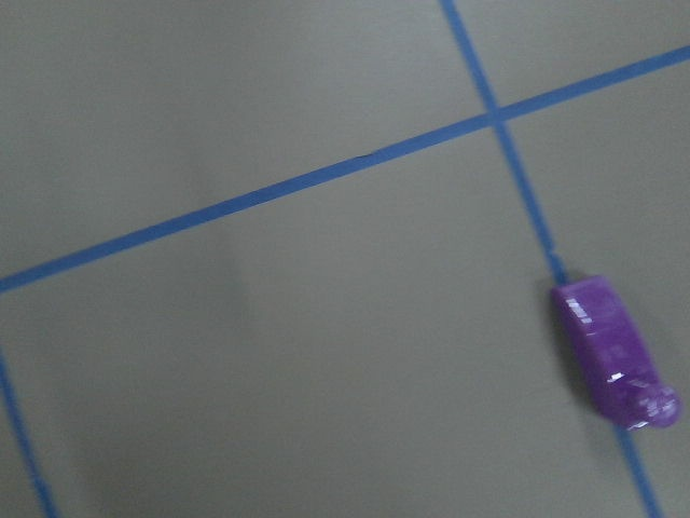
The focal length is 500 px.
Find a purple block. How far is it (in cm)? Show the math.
Pixel: (629, 393)
Edges: (583, 373), (642, 338)
Span in pixels = sqrt((642 - 583)^2 + (373 - 338)^2) = 69 px
True span: about 4.3 cm
Distance from the camera = focal length * true span / span in pixels = 500 * 4.3 / 69 = 31.2 cm
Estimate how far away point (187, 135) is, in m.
0.36
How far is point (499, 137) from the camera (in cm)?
35.6
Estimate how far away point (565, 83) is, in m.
0.36
